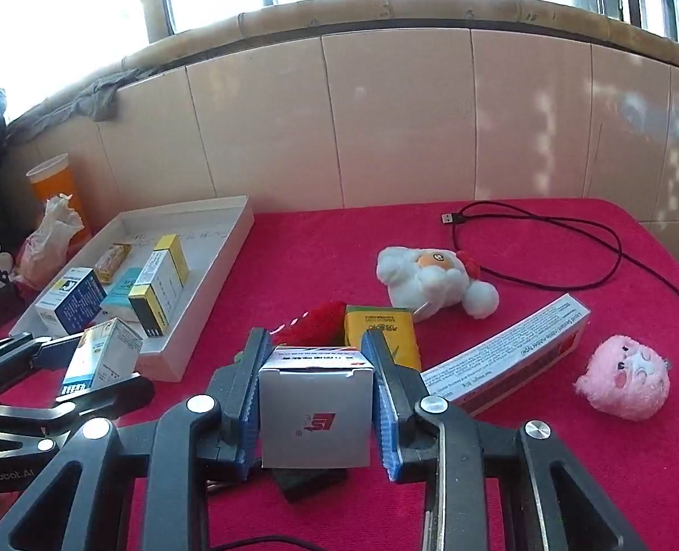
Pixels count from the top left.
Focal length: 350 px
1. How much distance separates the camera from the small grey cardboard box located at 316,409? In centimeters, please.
9.1 centimeters.
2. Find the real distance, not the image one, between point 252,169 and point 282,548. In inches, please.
18.5 inches.
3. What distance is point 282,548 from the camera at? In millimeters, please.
163 millimeters.
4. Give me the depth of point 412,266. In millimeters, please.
285 millimeters.
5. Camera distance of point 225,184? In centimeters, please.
51.0 centimeters.
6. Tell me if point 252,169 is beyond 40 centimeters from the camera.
Yes.
